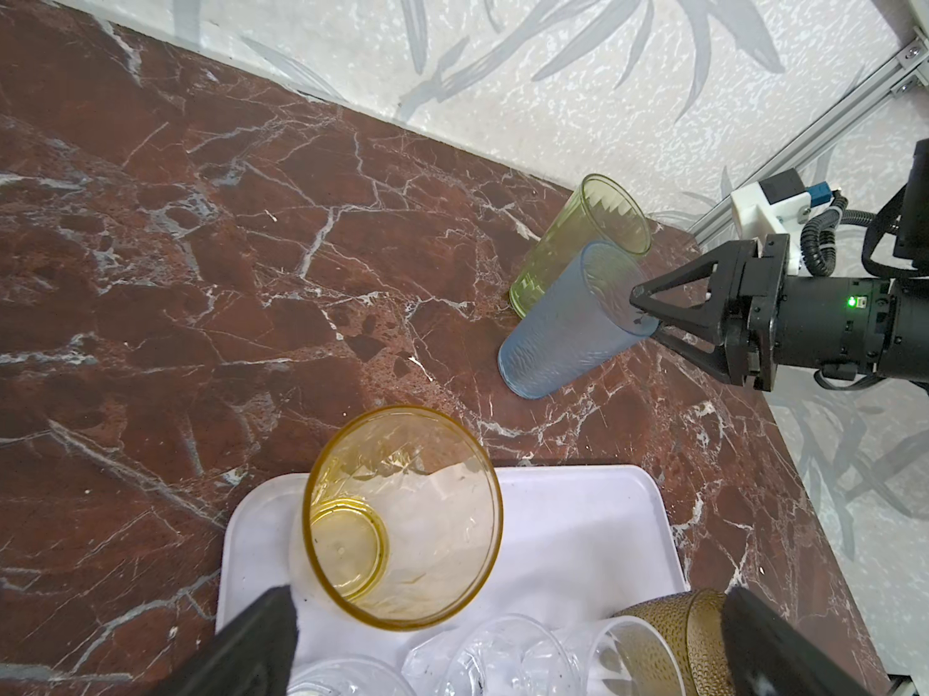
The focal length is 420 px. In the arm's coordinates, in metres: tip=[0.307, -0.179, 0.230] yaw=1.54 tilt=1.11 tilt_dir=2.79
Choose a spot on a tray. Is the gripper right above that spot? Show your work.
Tray: at (588, 558)
Spot straight below the gripper: (391, 631)
Error right in the image ≈ 0.218 m
Error up in the image ≈ 0.060 m
Image right, in the arm's axes = (cos(yaw), sin(yaw)) = (cos(1.54), sin(1.54)) = (0.031, 1.000)
Image up, in the arm's axes = (-sin(yaw), cos(yaw)) = (-1.000, 0.031)
Move = error right × image right + error up × image up = 0.218 × (0.031, 1.000) + 0.060 × (-1.000, 0.031) = (-0.053, 0.220) m
Goal = tip + move = (0.307, -0.179) + (-0.053, 0.220) = (0.254, 0.041) m
Length of the move = √((-0.053)² + 0.220²) = 0.226 m
Lined up (within 0.02 m)? 0.226 ≥ 0.02, so no
